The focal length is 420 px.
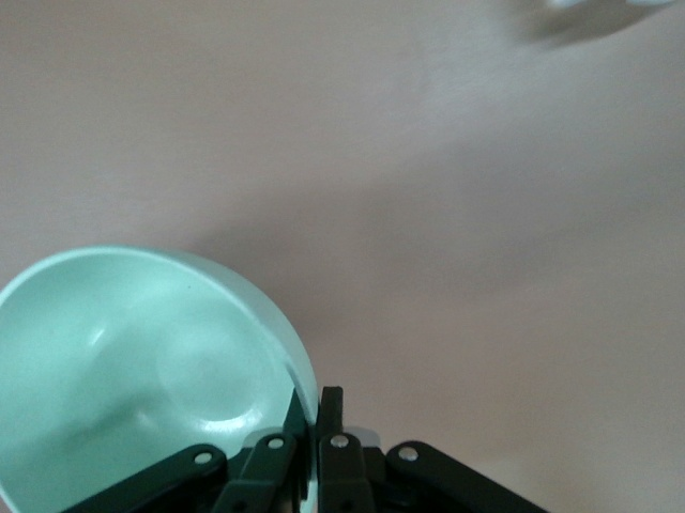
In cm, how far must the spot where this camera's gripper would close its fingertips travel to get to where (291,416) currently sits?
3.0

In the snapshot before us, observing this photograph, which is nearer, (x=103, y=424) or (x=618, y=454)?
(x=103, y=424)

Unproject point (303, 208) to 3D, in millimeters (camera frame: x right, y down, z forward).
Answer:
(-36, -42, 356)

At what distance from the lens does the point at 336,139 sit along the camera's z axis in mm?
341

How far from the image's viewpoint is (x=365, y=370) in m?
0.386

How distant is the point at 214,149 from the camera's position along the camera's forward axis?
0.349 metres

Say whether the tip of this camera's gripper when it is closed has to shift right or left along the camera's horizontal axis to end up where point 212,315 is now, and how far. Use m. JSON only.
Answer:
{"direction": "left", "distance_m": 0.050}

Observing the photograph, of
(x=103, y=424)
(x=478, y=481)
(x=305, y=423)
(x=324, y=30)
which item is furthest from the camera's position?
(x=324, y=30)

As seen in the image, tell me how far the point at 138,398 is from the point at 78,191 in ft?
0.831

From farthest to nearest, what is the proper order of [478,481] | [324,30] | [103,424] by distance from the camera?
[324,30], [103,424], [478,481]

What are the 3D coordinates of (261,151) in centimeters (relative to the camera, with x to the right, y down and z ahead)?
(-7.0, -9.0, 34.7)

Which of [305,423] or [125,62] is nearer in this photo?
[305,423]

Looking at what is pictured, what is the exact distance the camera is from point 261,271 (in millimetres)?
372

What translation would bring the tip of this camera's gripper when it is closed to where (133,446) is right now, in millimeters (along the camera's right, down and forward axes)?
(-87, 27, 26)

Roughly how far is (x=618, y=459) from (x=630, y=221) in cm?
22.5

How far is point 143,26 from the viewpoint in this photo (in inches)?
13.00

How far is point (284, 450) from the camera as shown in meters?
0.114

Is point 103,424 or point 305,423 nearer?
point 305,423

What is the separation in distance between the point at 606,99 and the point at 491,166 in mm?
102

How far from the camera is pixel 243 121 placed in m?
0.342

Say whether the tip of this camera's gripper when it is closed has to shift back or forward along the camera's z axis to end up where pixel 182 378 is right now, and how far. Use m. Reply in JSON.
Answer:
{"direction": "forward", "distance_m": 0.036}

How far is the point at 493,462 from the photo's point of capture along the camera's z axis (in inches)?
15.56

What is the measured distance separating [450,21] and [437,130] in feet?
0.267

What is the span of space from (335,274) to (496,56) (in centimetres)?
21.9

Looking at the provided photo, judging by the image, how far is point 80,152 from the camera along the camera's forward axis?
1.174 ft

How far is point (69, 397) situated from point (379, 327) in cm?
24.9

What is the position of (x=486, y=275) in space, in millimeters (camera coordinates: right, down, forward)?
(123, 15, 359)
